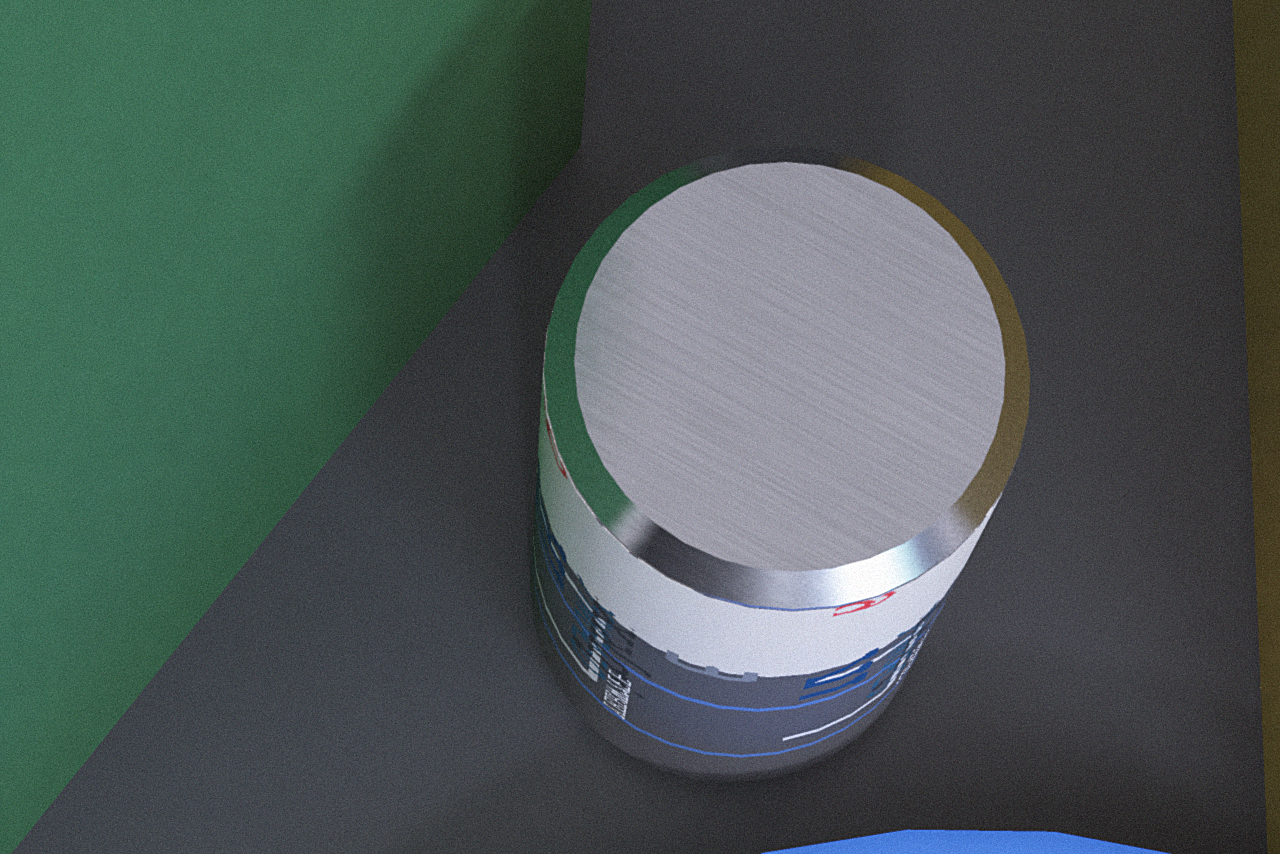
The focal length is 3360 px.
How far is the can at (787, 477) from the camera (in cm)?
46.6
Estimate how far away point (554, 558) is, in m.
0.496
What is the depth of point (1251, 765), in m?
0.562
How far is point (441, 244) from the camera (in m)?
0.546
